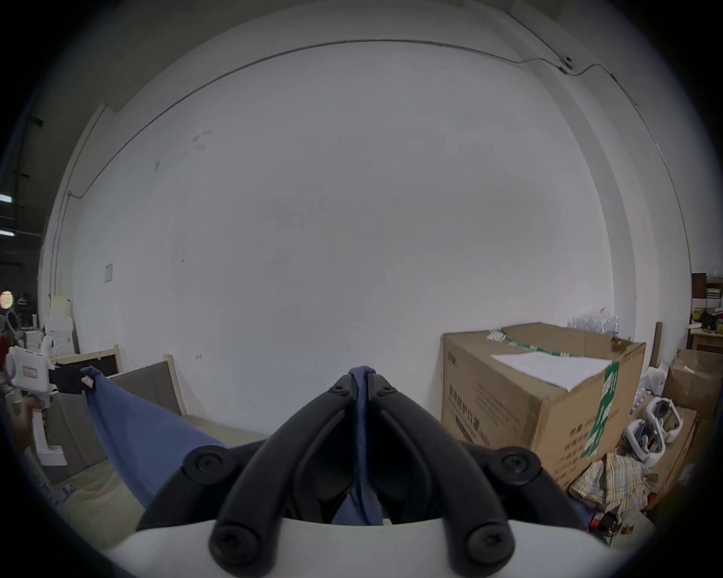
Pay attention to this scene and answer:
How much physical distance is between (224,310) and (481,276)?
1210 millimetres

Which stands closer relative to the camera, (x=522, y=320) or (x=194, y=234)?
(x=522, y=320)

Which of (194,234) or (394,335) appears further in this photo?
(194,234)

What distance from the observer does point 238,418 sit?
35.48 inches

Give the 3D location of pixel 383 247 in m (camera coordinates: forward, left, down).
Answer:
(0.871, -0.092, -0.175)

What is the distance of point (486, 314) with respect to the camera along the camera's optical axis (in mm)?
836

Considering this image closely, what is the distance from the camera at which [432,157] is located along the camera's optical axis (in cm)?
85.4

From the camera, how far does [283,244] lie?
903mm

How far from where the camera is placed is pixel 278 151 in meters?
0.92

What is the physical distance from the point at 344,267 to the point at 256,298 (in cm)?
43.6

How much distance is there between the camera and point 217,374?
0.92 meters

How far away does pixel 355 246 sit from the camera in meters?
0.88

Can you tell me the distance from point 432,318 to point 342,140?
94.2 cm

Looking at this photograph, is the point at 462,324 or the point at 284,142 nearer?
the point at 462,324

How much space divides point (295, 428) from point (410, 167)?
3.398 ft

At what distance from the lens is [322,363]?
34.80 inches

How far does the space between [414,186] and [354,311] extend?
608mm

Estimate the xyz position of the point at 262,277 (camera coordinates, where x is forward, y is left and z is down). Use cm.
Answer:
(90.8, 44.8, -5.6)

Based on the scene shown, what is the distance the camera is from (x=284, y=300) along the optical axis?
0.90m

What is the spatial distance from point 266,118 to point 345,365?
4.759ft

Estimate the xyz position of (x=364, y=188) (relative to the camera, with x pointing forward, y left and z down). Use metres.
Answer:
(0.880, -0.014, -0.447)
